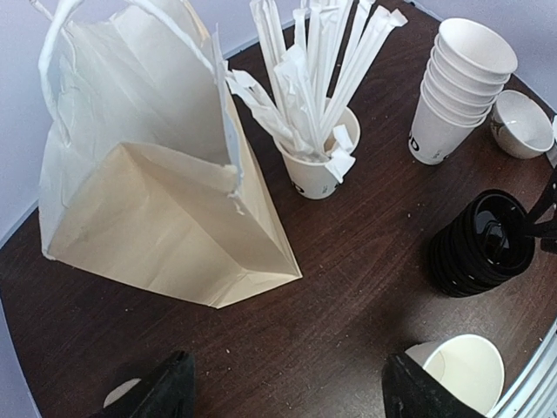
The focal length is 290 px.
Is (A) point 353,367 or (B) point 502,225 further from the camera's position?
(A) point 353,367

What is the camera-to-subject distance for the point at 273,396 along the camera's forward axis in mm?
295

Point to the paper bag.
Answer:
(165, 200)

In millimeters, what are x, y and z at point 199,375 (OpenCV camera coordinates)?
(-105, 191, 309)

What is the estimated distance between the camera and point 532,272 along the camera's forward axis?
0.311 m

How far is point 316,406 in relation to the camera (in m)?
0.287

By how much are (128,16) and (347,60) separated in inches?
7.55

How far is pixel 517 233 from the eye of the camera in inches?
9.40

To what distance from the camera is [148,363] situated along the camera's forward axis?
0.317 m

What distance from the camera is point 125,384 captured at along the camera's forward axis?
26.8 centimetres

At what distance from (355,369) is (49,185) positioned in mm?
331

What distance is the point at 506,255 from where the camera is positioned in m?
0.235

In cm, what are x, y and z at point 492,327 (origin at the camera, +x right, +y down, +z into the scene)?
(26.5, 14.2, 29.4)

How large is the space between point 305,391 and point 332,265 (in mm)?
154

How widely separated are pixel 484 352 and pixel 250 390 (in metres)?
0.254

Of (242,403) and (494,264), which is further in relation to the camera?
(242,403)

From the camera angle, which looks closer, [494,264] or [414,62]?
[494,264]

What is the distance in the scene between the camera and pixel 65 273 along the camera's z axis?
0.370 metres
